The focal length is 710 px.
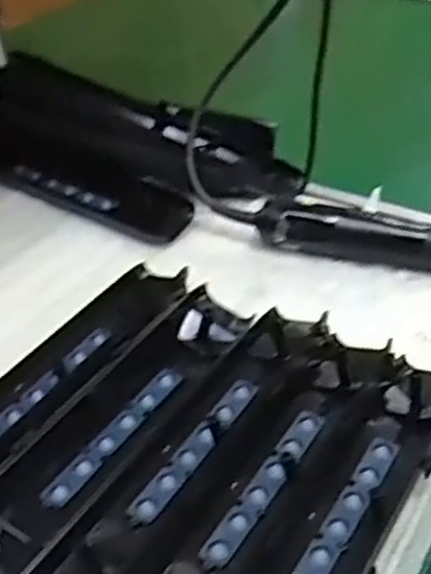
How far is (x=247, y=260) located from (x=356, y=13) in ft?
2.814

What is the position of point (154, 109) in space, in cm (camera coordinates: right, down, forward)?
(-5.1, -15.1, 69.8)

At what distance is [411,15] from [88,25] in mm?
517

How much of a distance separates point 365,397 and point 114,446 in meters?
0.166

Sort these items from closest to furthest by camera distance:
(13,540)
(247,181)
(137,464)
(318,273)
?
(13,540), (137,464), (318,273), (247,181)

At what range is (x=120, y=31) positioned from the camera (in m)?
1.242

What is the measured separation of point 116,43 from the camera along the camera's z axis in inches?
49.12

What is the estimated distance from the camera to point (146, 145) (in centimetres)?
69.8

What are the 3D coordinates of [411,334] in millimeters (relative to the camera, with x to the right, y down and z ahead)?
(144, 36, 514)

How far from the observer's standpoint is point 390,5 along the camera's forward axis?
4.178 feet

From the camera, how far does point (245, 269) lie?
1.912 ft

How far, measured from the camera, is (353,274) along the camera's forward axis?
58.2 centimetres

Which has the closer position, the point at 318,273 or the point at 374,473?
the point at 374,473

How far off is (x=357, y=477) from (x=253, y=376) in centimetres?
10.8

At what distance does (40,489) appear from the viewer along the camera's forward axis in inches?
16.02

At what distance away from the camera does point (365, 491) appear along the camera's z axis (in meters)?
0.398

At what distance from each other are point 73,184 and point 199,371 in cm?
28.0

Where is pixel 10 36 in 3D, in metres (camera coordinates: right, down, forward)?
(-0.300, -0.358, 1.211)

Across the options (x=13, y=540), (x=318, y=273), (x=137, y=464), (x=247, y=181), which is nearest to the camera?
(x=13, y=540)

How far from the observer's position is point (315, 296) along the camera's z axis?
559 millimetres

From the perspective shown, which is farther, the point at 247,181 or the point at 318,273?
the point at 247,181
